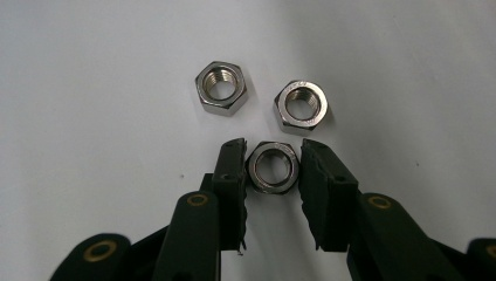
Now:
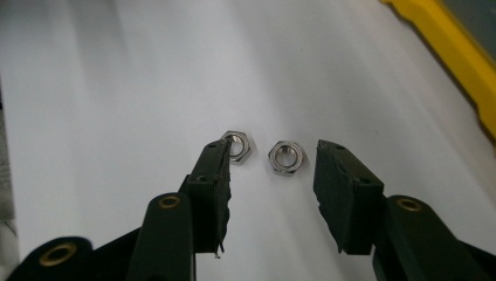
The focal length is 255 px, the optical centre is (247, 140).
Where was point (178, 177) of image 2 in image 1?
[132, 129]
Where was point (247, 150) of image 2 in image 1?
[242, 92]
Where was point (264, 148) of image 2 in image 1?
[266, 90]
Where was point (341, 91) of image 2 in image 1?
[385, 16]
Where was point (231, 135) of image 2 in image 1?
[218, 67]
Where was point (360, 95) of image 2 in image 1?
[414, 23]
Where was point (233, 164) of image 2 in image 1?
[218, 113]
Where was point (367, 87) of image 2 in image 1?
[425, 12]
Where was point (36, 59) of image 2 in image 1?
out of view
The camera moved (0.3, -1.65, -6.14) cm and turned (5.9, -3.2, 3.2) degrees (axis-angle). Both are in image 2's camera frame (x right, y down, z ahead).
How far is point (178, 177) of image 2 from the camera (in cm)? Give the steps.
Match in image 1: (132, 129)
Lens distortion: small
Without the rotation = (132, 129) rotated by (-5.9, 3.2, -3.2) degrees = (149, 161)
Disparity in x = 149 - 178 = -29 px
Pixels from centre = 149 - 247 = -98 px
Depth = (focal length * move right - pixels from centre * move ahead) / disparity = (255 * 0.3 - (-98) * (-6.14)) / (-29) = (76.5 - 601.72) / (-29) = -525.22 / (-29) = 18.1 cm
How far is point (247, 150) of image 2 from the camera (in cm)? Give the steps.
Match in image 1: (242, 92)
Lens distortion: small
Without the rotation = (242, 92) rotated by (-5.9, 3.2, -3.2) degrees = (254, 119)
Disparity in y = 119 - 150 = -31 px
Pixels from centre = 119 - 140 = -21 px
Depth = (focal length * move down - pixels from centre * move ahead) / disparity = (255 * (-1.65) - (-21) * (-6.14)) / (-31) = (-420.75 - 128.94) / (-31) = -549.69 / (-31) = 17.7 cm
